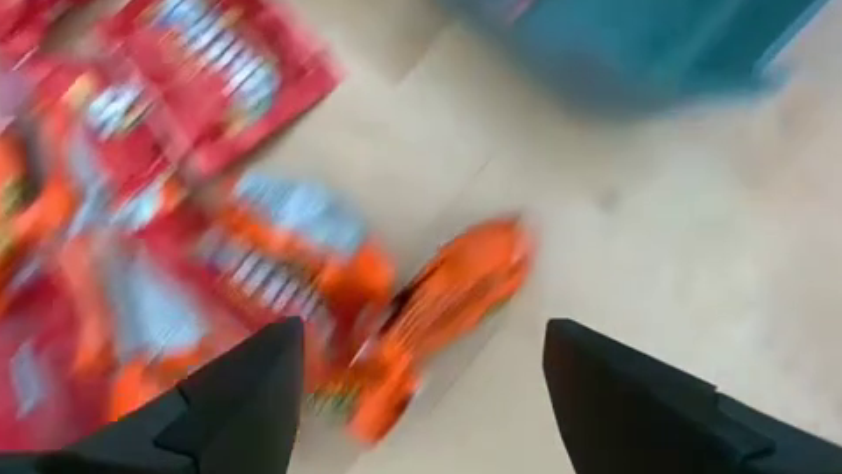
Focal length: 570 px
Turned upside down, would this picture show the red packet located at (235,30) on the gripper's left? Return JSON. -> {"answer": "no"}
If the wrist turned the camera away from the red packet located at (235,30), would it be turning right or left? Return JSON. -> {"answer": "right"}
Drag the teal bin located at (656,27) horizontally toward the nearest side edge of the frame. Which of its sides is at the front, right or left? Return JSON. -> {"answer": "right"}
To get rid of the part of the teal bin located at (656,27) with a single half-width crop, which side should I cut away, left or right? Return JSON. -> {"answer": "right"}
